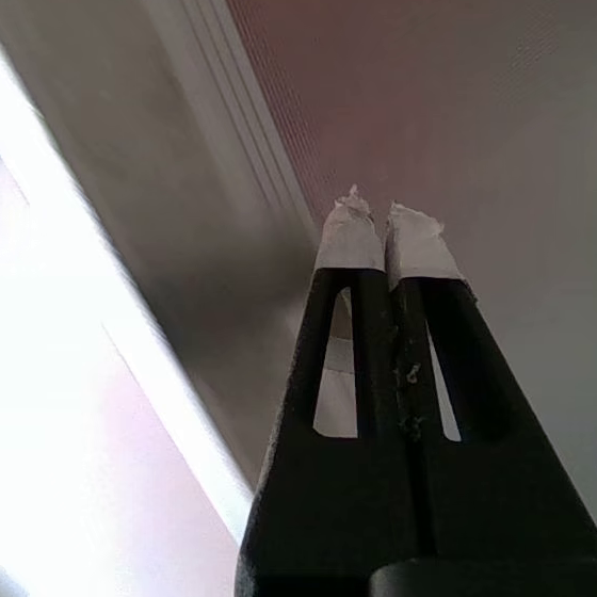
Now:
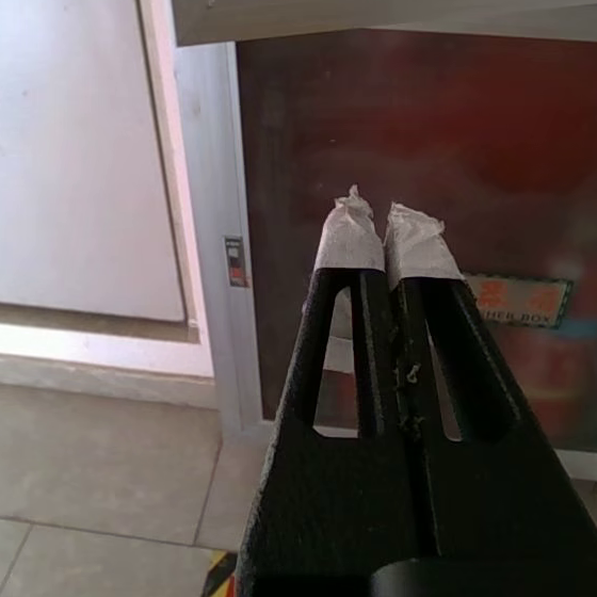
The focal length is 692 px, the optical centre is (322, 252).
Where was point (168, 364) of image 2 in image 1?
out of view
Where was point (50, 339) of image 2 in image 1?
out of view
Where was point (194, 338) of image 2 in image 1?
out of view
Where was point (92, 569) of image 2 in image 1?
out of view
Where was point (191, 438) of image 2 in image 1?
out of view
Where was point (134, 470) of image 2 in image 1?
out of view
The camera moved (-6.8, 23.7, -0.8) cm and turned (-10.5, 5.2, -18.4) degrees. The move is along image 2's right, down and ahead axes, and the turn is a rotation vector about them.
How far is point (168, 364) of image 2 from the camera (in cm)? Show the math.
In image 1: out of view, so can't triangulate
Depth by eye: about 136.5 cm
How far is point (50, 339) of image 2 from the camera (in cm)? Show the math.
In image 1: out of view, so can't triangulate
Depth by eye: about 136.7 cm
